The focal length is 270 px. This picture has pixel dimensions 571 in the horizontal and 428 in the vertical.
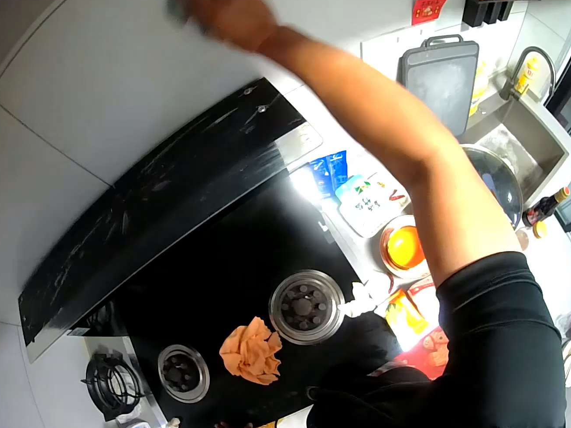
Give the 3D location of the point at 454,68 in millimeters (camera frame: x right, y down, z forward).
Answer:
(492, -441, 589)

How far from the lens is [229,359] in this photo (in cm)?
67.6

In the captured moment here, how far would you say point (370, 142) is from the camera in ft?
0.903

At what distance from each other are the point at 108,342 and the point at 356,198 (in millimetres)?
1168

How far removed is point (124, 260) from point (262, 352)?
1.622 ft

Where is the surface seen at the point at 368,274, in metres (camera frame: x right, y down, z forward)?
(0.237, 0.174, 0.732)

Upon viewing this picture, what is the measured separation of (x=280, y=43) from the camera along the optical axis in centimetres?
29.0

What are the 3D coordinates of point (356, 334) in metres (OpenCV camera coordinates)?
(0.204, 0.352, 0.709)

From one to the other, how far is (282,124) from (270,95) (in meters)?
0.076

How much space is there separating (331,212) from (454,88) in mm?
577

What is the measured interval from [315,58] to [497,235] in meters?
0.268

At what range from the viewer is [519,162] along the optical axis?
88.2cm

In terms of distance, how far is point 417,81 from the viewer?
0.615 m

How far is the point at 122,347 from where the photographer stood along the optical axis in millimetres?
859

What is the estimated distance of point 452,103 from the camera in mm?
691

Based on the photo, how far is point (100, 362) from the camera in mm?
748

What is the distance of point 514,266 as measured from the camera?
0.158 meters
